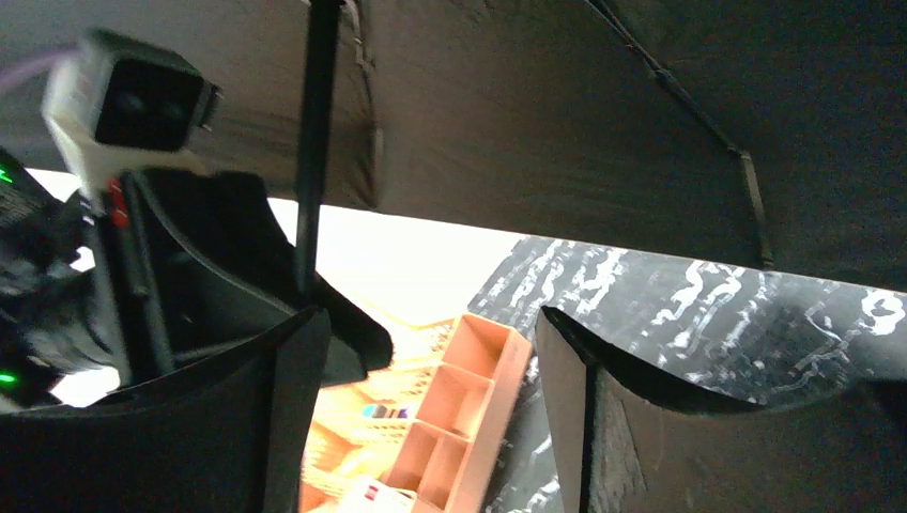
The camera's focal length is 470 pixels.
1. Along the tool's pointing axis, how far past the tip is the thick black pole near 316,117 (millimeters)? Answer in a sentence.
Moving straight along its axis, the tool tip reaches the level of the thick black pole near 316,117 after 70 millimeters.
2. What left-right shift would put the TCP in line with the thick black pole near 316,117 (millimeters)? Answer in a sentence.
To line the gripper up with the thick black pole near 316,117, it needs to move 43 millimeters to the left.
